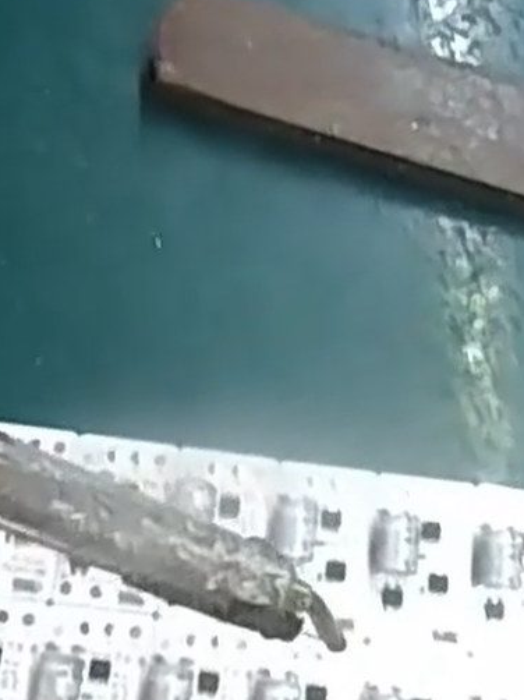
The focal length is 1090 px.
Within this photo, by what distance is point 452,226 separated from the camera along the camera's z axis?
0.982 ft

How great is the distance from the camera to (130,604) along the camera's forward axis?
10.93 inches

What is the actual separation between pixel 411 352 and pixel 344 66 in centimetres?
8.0

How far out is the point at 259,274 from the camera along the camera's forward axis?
298 millimetres

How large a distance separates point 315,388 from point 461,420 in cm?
3.9

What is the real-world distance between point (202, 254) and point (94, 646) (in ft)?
0.327

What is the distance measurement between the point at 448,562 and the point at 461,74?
129mm

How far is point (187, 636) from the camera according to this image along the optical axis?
27.7 centimetres

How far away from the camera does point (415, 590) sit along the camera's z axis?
0.929 ft

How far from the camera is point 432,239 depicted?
0.299 m

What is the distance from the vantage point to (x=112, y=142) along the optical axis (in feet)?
0.991

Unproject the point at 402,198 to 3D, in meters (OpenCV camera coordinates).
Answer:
(0.039, -0.042, 0.298)

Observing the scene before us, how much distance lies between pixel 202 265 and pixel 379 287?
0.049 m

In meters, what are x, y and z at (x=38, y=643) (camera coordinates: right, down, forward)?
(-0.053, 0.067, 0.274)

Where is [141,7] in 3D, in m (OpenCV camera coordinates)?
(-0.035, -0.100, 0.309)

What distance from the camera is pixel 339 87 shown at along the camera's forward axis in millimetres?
294

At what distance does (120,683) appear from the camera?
10.74 inches

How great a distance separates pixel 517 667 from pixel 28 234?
16.5 centimetres
